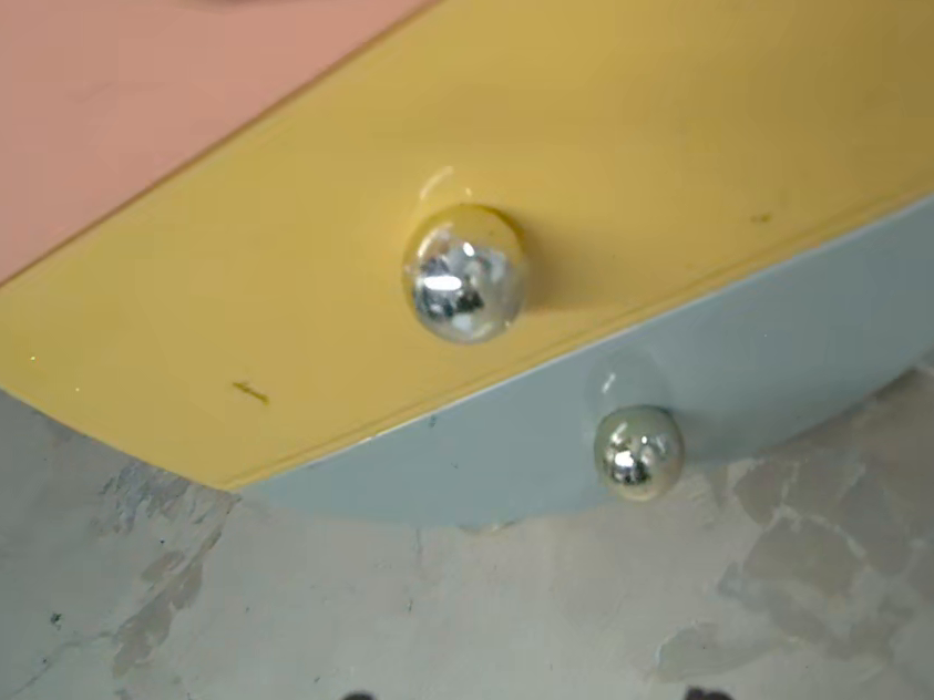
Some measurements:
Planning a pinch grasp on the knob at (467,268): how wide is it? I need it in cm.
1.9 cm
Depth to the knob at (467,268), please. I need it in cm.
11.2 cm
